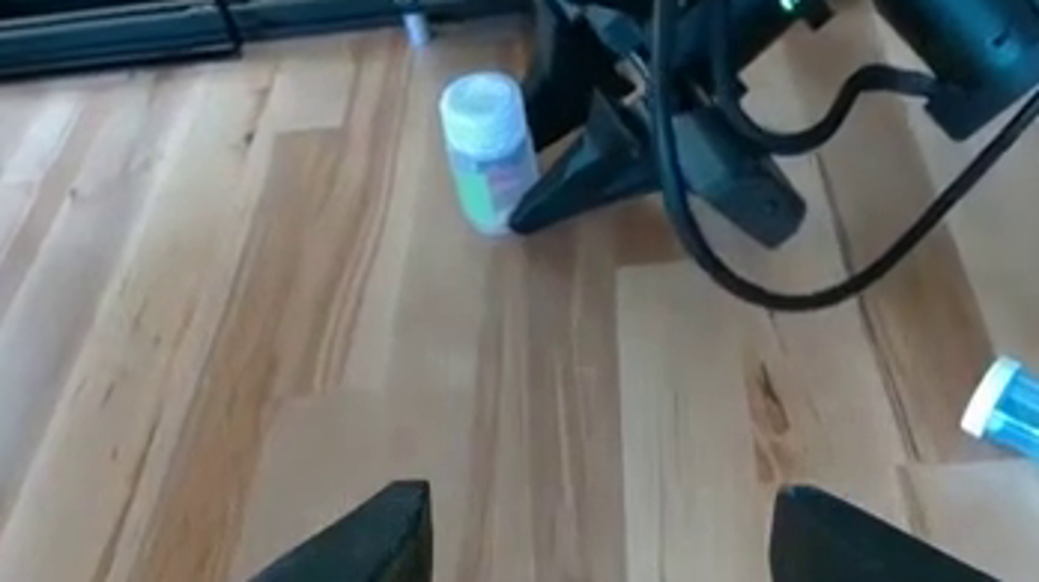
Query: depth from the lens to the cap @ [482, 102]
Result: About 14 in
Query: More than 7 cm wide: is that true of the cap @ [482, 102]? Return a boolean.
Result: False
